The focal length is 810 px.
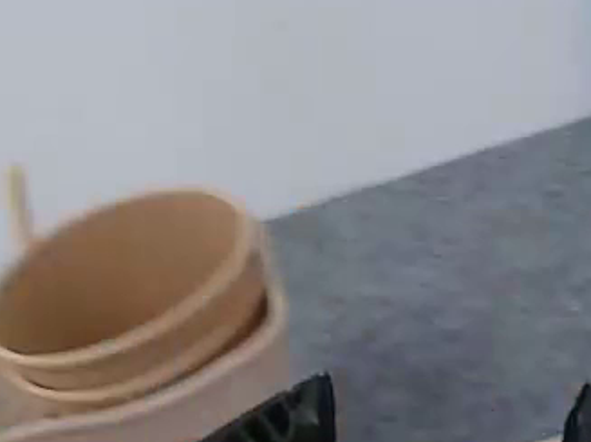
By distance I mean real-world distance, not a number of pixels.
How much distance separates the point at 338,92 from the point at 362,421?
0.815 ft

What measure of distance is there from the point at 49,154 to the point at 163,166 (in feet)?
0.226

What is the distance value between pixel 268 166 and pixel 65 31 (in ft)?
0.501

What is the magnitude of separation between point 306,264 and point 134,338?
272 mm

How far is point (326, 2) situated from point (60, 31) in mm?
156

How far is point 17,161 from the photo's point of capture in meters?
0.531

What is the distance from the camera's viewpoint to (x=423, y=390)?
1.243 ft

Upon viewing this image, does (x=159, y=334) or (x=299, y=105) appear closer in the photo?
(x=159, y=334)

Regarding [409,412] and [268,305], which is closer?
[268,305]

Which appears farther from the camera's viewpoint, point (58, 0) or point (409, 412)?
point (58, 0)

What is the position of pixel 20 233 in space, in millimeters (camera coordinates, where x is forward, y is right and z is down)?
(555, -176, 9)

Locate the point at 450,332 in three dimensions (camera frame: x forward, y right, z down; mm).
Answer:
(404, 78, 57)

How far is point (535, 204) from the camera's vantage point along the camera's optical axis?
0.468 meters

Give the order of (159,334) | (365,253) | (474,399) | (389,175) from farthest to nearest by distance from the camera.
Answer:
(389,175)
(365,253)
(474,399)
(159,334)

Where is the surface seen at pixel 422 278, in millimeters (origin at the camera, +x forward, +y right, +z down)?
(444, 69, 32)

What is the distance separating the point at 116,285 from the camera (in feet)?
0.911

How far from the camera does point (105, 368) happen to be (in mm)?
217

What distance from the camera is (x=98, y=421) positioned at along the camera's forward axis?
21.2 centimetres

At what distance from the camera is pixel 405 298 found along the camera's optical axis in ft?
1.428

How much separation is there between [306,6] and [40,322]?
0.314m

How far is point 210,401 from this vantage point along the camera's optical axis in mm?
219

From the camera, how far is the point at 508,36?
0.549 meters

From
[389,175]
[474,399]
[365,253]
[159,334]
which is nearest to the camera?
[159,334]
